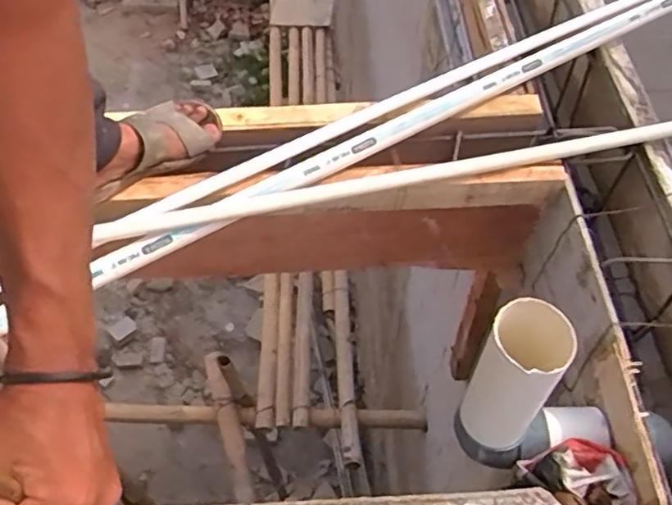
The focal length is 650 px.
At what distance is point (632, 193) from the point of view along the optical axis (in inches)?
39.30

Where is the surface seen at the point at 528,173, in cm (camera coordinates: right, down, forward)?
(27.5, -11.3, 93.1)

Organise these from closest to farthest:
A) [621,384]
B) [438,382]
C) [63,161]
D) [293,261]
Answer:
[63,161] < [621,384] < [293,261] < [438,382]

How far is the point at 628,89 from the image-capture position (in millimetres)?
1073

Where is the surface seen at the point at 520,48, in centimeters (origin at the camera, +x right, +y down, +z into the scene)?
(30.3, -33.4, 107.2)

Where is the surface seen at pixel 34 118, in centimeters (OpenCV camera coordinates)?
(-14.3, -6.4, 31.1)

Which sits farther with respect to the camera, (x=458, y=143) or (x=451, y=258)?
(x=451, y=258)

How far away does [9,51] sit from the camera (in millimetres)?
296

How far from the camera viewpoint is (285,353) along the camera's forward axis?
2.511 meters

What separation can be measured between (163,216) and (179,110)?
0.651 feet

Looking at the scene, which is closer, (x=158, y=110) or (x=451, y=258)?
(x=158, y=110)

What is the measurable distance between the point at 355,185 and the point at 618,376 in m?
0.411

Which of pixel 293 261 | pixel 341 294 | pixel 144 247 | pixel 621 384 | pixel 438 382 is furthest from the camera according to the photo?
pixel 341 294

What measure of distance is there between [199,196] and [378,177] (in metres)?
0.254

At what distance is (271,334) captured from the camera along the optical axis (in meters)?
2.615

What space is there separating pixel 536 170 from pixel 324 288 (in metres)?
1.770

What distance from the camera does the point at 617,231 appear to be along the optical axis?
3.371 feet

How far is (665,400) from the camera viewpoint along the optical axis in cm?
95.5

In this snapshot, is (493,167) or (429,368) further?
(429,368)

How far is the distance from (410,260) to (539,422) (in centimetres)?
40.4

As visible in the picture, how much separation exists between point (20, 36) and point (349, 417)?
2.193 meters

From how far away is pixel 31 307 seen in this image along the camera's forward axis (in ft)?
1.096

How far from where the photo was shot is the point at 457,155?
972mm
